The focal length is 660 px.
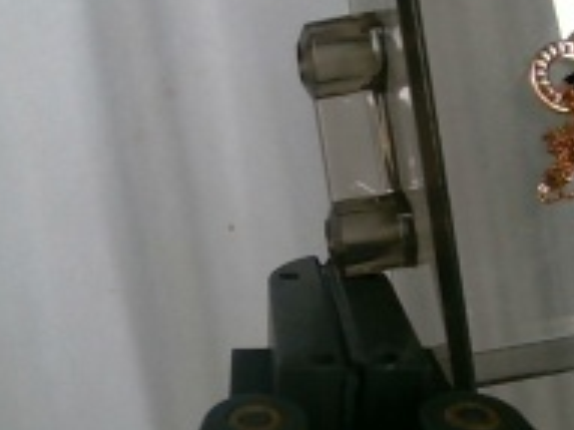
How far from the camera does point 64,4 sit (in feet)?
0.536

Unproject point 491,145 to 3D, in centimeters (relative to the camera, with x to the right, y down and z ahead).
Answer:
(5.5, -1.8, 18.0)

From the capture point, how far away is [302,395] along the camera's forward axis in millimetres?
76

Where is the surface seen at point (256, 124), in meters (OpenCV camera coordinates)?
(-0.008, -0.023, 0.170)

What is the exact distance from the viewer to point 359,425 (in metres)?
0.076

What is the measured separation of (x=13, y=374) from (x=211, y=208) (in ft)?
0.211

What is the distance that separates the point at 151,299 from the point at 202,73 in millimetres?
59

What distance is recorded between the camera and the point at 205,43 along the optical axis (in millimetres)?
169

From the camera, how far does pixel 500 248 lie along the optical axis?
0.179 m

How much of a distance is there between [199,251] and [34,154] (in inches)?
1.85

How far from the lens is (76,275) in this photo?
0.161 m

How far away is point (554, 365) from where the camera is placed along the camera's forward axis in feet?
0.592

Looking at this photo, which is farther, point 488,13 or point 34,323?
point 488,13

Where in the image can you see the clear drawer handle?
[359,142]

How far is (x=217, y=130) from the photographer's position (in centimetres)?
16.8

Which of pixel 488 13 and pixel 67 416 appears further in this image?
pixel 488 13

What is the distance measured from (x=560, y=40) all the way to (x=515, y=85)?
0.69 inches
